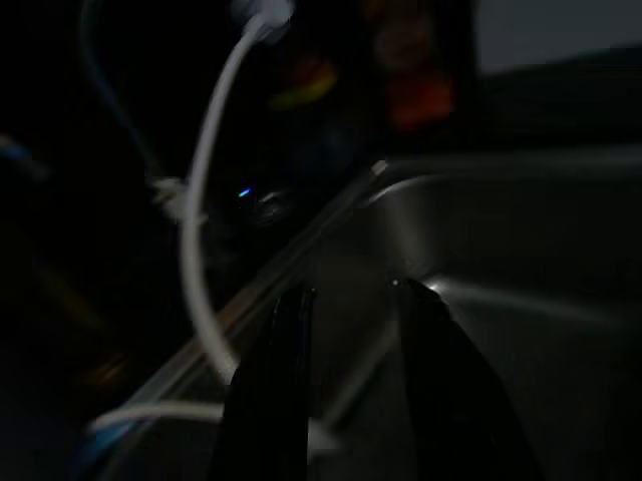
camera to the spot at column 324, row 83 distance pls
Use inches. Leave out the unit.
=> 21.1
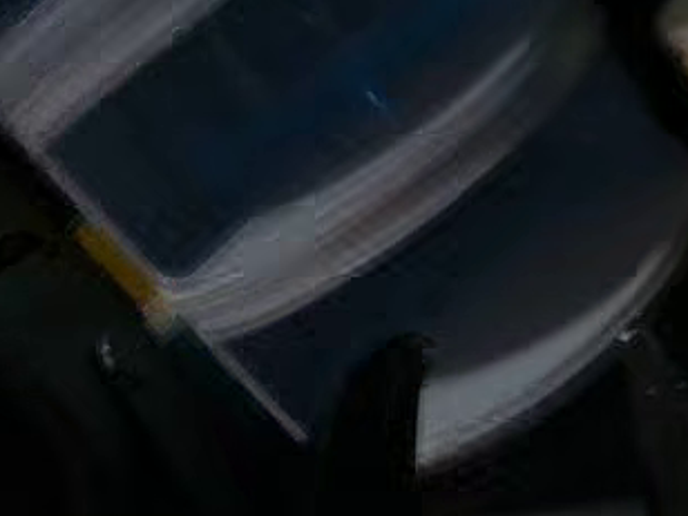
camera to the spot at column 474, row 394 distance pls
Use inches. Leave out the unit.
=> 14.5
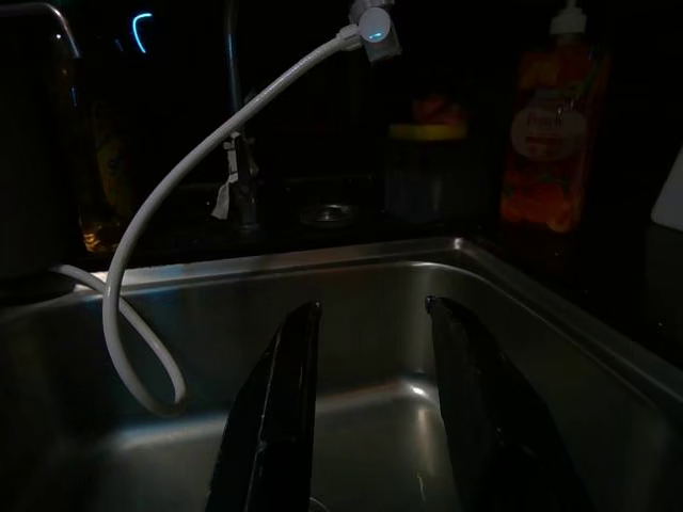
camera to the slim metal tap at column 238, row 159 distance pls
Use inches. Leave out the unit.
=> 19.0
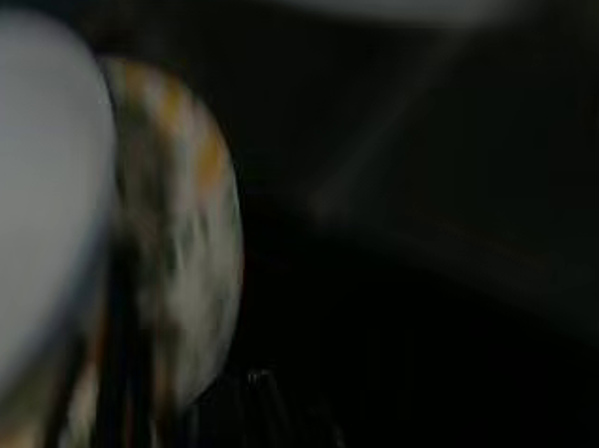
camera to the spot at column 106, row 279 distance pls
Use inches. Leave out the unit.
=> 7.5
